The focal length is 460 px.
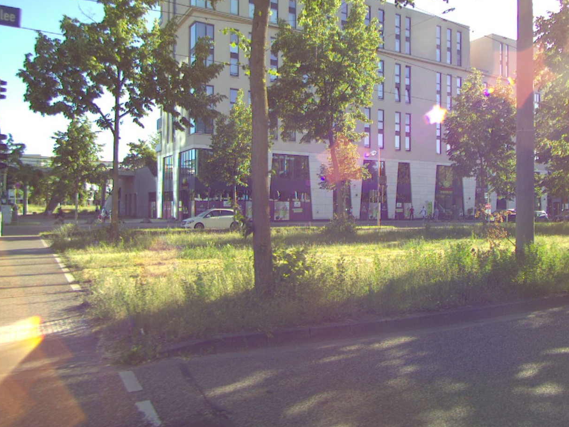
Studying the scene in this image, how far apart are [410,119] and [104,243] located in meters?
50.0

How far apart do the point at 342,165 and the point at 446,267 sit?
28.2 meters

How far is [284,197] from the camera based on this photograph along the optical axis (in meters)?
48.6

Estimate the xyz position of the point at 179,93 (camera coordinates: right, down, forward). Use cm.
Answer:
(-370, -406, 1599)

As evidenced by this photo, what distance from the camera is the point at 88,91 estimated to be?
16.3 meters

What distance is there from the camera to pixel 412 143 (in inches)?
2279

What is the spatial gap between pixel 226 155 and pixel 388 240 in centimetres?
1627

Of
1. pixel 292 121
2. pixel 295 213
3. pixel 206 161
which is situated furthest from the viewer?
pixel 295 213

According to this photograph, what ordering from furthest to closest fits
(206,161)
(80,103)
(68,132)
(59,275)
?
(206,161) > (68,132) > (80,103) > (59,275)

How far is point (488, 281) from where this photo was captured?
7.08 m

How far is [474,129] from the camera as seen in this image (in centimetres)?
2466

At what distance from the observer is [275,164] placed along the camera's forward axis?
6098mm

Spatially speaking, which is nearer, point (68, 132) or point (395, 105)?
point (68, 132)

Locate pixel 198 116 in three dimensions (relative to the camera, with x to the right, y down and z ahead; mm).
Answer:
(-3432, -3708, 18120)

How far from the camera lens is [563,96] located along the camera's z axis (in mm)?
12420

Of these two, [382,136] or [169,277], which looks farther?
[382,136]

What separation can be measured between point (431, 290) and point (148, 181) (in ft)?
177

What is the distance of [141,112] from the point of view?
717 inches

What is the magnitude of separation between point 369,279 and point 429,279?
120 centimetres

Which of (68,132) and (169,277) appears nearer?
(169,277)

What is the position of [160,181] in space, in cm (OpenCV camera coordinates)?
(-1417, -360, 5214)

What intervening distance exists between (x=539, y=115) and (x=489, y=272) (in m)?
30.7

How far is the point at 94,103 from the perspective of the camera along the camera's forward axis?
49.4 feet
